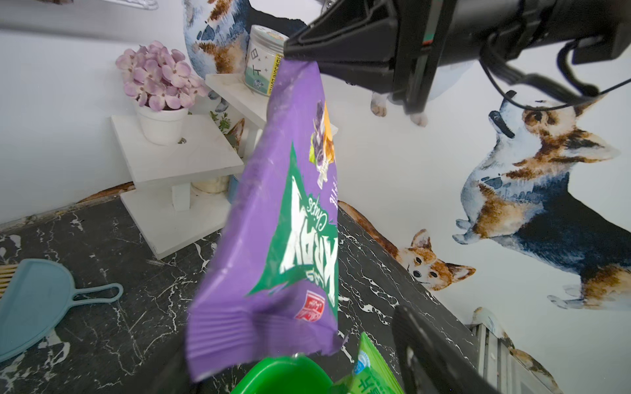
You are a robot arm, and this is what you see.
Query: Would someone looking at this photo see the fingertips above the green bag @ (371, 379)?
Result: yes
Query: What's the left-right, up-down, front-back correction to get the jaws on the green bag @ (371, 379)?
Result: right 5.6 cm, down 13.8 cm, forward 4.1 cm
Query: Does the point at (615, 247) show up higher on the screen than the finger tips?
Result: yes
